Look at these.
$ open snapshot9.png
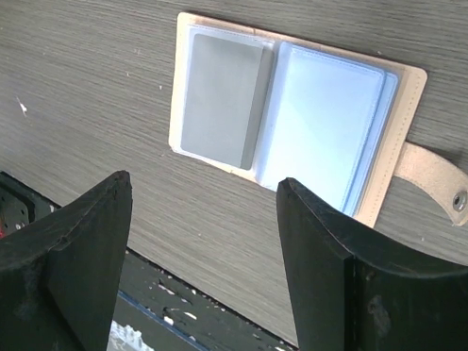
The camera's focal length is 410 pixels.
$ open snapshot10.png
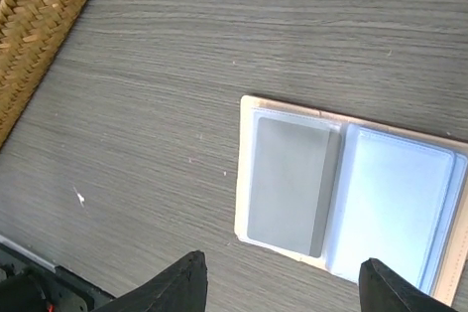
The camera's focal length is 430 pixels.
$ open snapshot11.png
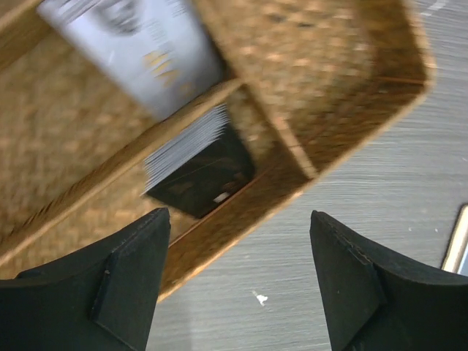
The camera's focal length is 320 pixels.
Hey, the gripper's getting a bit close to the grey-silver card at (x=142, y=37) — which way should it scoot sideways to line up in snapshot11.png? Left.
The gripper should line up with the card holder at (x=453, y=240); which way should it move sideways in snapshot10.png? Right.
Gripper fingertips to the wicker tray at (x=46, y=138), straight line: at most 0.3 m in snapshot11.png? Yes.
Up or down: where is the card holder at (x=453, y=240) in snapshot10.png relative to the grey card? Down.
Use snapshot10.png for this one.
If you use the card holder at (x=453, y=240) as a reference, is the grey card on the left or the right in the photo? Left.
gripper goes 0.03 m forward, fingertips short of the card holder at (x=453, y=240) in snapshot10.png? Yes.
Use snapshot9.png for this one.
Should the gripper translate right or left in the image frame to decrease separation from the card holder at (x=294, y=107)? Right.
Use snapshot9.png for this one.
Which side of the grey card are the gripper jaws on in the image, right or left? Left.
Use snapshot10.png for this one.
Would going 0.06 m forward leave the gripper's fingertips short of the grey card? Yes.
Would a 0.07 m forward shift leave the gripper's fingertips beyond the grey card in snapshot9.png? No.
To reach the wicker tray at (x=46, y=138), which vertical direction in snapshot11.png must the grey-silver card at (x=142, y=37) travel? Down.
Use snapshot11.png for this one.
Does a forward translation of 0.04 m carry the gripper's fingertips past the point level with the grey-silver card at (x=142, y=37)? No.
